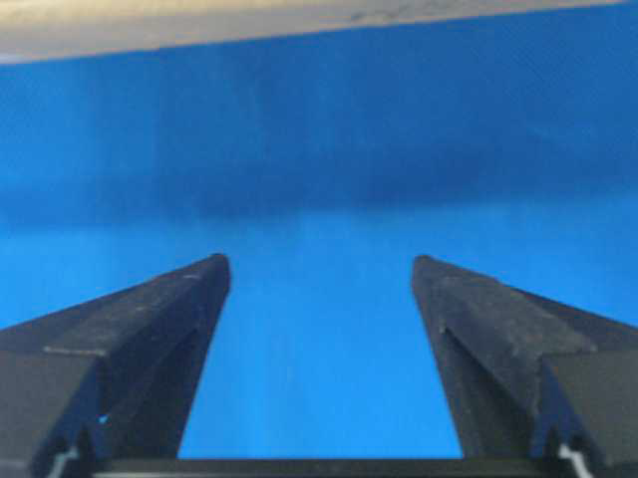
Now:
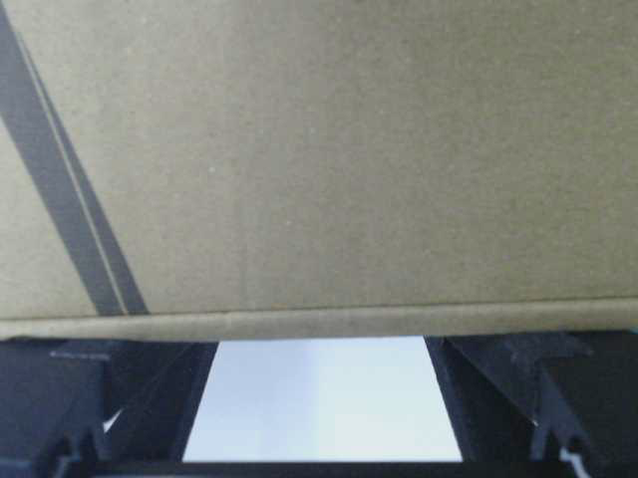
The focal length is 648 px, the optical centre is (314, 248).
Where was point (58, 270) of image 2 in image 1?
out of view
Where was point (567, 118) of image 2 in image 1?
out of view
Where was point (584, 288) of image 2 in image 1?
out of view
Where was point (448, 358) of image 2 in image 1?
on the gripper
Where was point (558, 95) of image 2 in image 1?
out of view
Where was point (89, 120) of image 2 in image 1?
out of view
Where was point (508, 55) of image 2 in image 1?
out of view
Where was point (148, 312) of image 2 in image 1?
out of view
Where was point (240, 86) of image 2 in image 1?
out of view
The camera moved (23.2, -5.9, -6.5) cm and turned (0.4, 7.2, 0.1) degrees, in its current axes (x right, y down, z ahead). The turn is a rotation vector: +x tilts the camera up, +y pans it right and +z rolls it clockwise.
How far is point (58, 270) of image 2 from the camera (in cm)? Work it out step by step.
Same point in image 1: out of view, so can't triangulate
Depth by eye ≈ 9.4 cm
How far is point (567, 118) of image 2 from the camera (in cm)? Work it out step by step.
Same point in image 1: out of view, so can't triangulate
Depth by eye ≈ 8.4 cm
